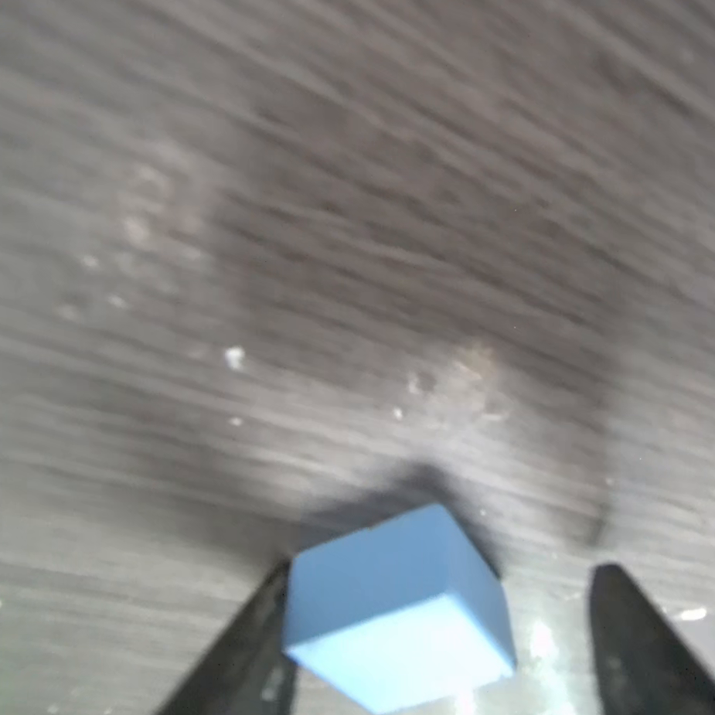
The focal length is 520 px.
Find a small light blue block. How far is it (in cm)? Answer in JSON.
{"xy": [394, 621], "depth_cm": 7.5}
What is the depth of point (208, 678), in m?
0.07
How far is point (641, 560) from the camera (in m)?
0.10
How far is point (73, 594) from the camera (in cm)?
9.0
